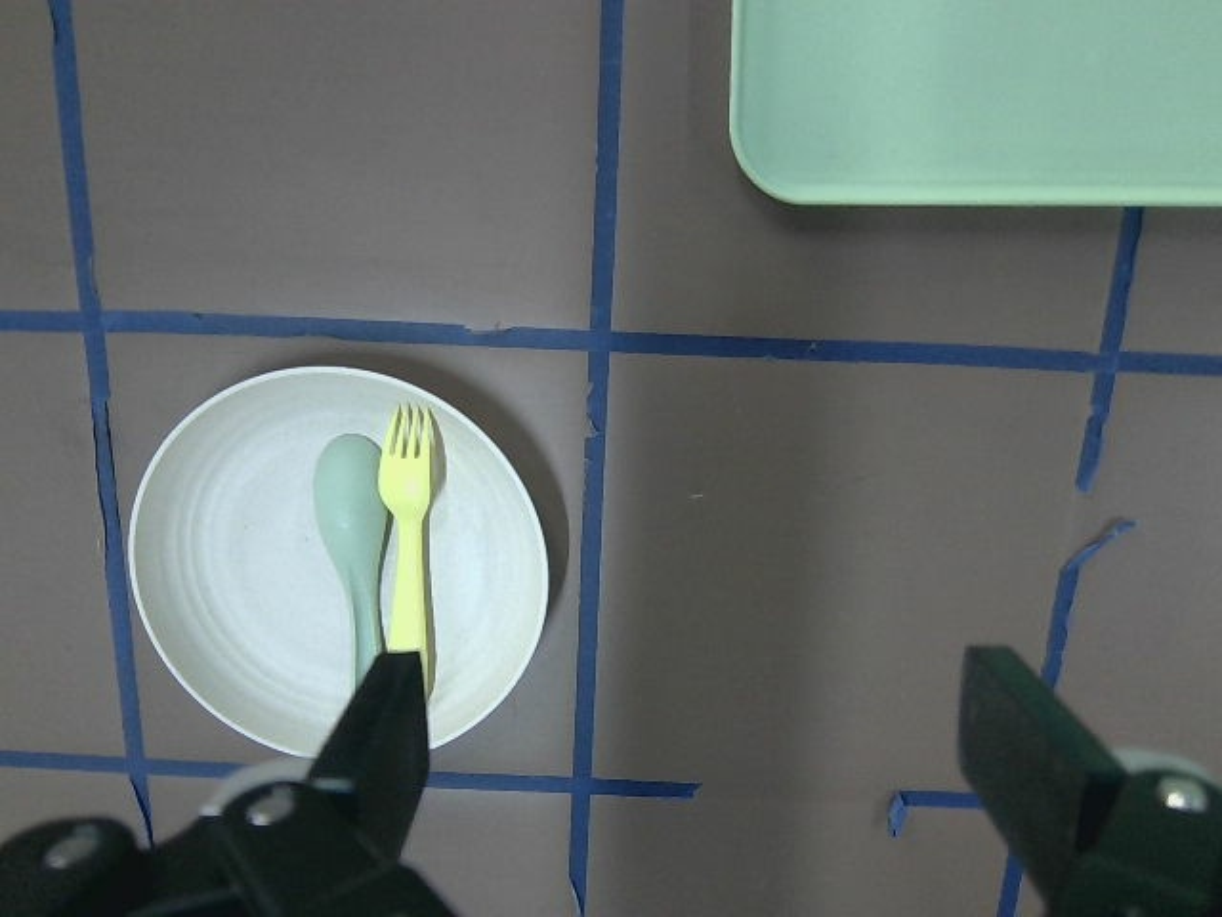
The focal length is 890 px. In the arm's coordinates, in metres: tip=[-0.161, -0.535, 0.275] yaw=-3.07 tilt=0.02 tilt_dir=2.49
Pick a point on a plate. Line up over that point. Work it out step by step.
Plate: pixel (230, 572)
Going straight down, the gripper lands at: (656, 413)
Offset right in the picture: about -0.211 m
Offset up in the picture: about -0.077 m
Picture right, in the arm's axes = (cos(yaw), sin(yaw)) = (cos(-3.07), sin(-3.07)) = (-0.997, -0.072)
Picture up, in the arm's axes = (-sin(yaw), cos(yaw)) = (0.072, -0.997)
Move = offset right * picture right + offset up * picture up = -0.211 * (-0.997, -0.072) + (-0.077) * (0.072, -0.997) = (0.205, 0.092) m
Target = tip + move = (-0.161, -0.535) + (0.205, 0.092) = (0.044, -0.443) m
Length of the move = sqrt(0.205^2 + 0.092^2) = 0.225 m
Lined up to begin with (within 0.02 m)? 0.225 >= 0.02, so no
